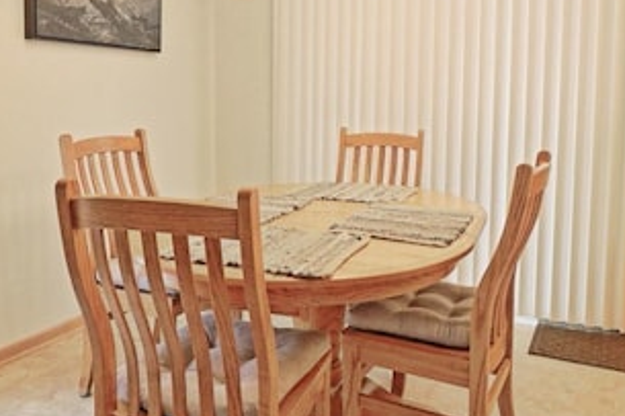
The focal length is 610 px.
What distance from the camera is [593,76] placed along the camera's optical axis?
8.93ft

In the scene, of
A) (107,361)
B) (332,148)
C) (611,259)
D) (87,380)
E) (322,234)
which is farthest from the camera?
(332,148)

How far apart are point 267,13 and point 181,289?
2.60 m

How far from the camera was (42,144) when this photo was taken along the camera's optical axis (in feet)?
8.80

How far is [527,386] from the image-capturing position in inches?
94.1

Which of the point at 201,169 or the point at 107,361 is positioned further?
the point at 201,169

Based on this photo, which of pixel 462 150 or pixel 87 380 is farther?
pixel 462 150

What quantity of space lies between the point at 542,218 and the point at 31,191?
232cm

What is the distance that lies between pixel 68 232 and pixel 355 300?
60 cm

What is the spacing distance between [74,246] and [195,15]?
2.58 m

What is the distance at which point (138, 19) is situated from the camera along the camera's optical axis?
10.1 feet

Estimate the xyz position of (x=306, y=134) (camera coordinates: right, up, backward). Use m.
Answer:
(-0.03, 0.43, -3.47)

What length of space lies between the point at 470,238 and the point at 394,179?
1068 millimetres

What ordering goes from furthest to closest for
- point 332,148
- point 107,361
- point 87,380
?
point 332,148 > point 87,380 > point 107,361

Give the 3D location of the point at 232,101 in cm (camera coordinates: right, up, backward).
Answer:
(-47, 65, -369)

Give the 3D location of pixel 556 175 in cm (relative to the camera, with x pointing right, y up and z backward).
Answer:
(118, 16, -287)

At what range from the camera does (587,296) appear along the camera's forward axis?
2.89 metres

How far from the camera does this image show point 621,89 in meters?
2.68

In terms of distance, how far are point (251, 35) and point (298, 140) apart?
69 cm

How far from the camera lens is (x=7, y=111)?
2.52 metres

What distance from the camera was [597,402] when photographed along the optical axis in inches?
88.7

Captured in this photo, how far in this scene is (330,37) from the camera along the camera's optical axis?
328 cm

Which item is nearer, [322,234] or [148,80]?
[322,234]
